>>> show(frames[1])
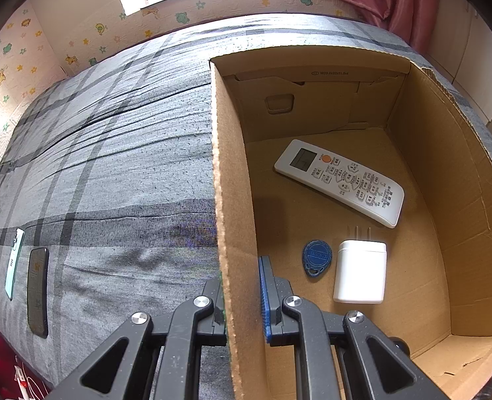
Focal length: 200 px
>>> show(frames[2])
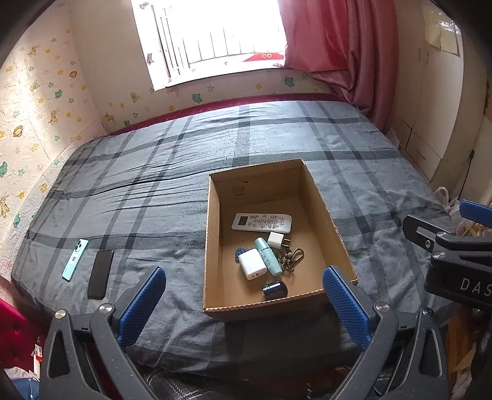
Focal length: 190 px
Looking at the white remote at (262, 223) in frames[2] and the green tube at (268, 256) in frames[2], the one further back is the white remote.
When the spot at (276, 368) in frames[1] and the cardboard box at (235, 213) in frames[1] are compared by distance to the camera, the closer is the cardboard box at (235, 213) in frames[1].
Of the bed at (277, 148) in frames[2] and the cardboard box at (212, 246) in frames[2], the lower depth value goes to the cardboard box.
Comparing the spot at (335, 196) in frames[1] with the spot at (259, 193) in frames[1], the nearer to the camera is the spot at (335, 196) in frames[1].
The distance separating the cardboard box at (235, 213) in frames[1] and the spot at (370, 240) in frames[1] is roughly 5.8 in.
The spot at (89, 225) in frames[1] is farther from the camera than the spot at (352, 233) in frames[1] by 1.8 in.
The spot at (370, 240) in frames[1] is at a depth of 6.5 in.
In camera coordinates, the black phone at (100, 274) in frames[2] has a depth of 15.7 in.
